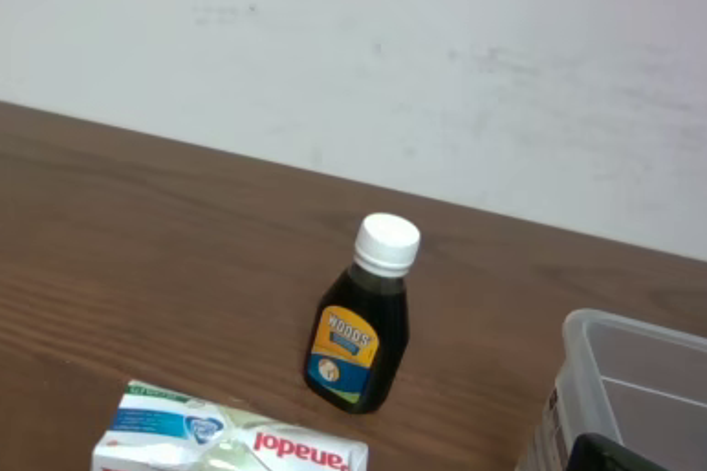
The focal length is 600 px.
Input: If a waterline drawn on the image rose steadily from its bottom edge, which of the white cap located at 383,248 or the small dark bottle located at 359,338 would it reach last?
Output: the white cap
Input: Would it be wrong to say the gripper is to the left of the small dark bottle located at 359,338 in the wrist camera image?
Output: no
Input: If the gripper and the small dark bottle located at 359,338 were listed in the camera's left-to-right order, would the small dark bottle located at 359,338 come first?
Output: no
